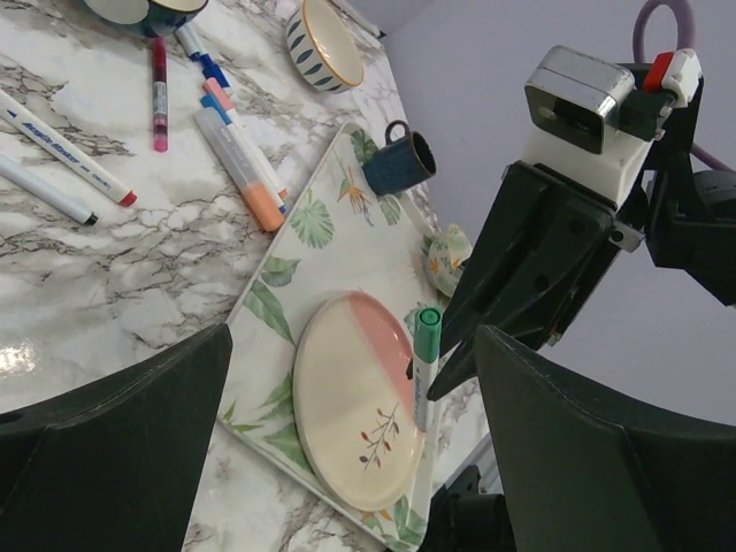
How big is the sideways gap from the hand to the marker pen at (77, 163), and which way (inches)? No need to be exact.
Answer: 7in to the left
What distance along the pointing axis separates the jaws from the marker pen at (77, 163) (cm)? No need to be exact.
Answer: 16cm
